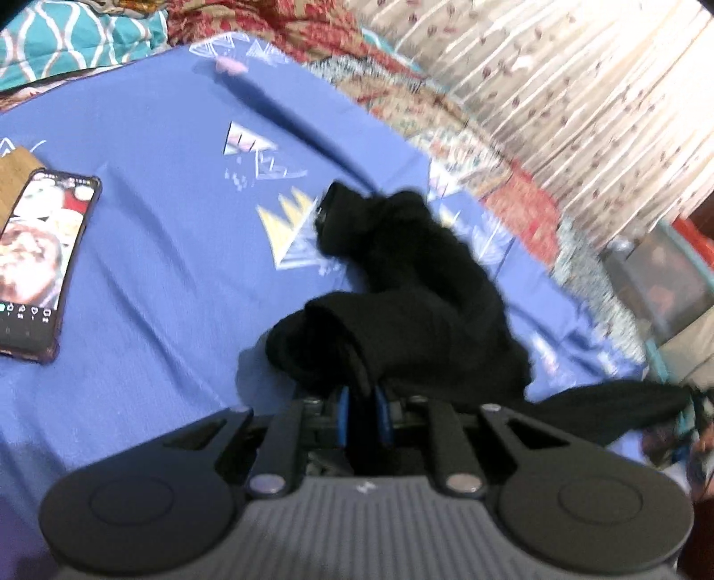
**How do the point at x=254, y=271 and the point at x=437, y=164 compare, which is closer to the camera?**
The point at x=254, y=271.

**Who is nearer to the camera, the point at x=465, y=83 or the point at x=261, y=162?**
The point at x=261, y=162.

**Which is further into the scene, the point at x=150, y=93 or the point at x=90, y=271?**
The point at x=150, y=93.

